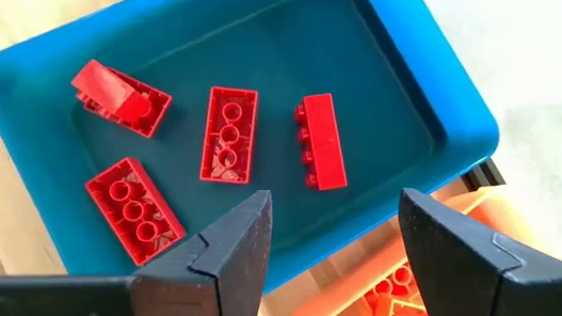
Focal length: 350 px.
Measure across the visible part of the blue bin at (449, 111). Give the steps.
True size ≈ 26.0 cm
Edge pixels: (42, 218), (434, 20)
Size in pixels = √((434 − 42)² + (218 − 20)²) = 439 px
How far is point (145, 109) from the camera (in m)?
0.230
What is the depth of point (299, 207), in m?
0.263
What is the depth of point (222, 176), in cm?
24.1
